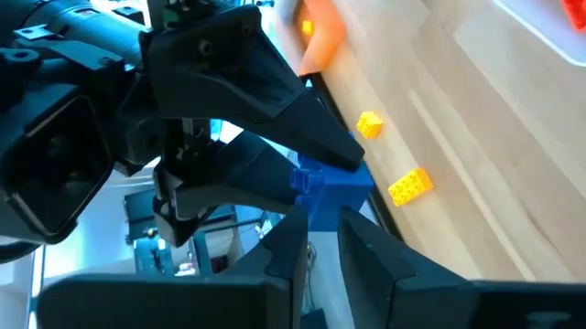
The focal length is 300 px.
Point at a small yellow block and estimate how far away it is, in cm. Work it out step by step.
Pixel: (414, 184)
Edge pixels: (404, 177), (416, 197)
Size in pixels = sqrt((416 - 404)^2 + (197 - 177)^2) = 23 px
Actual size ≈ 3.4 cm
Depth = focal length * actual size / size in pixels = 300 * 3.4 / 23 = 44.3 cm
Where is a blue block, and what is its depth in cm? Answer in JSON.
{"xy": [332, 187], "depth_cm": 11.5}
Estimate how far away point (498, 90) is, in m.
0.32
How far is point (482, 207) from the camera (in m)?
0.35
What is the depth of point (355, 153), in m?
0.12
